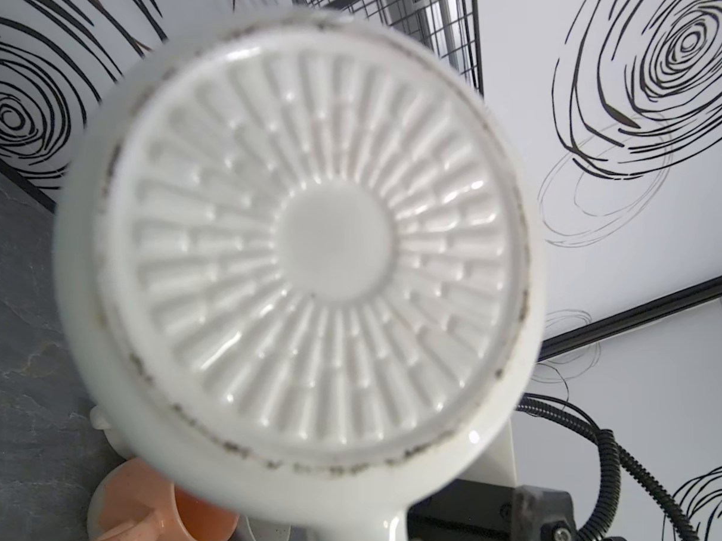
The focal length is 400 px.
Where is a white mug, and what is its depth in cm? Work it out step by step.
Position in the image: (297, 245)
Opposite edges: (55, 230), (509, 413)
Span in the image = sqrt((509 - 55)**2 + (413 - 230)**2) = 489 px
Real span ~ 7.8 cm
Distance = focal length * real span / span in the image = 400 * 7.8 / 489 = 6.4 cm
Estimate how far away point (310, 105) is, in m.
0.069
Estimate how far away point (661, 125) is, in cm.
51.0
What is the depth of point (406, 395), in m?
0.067
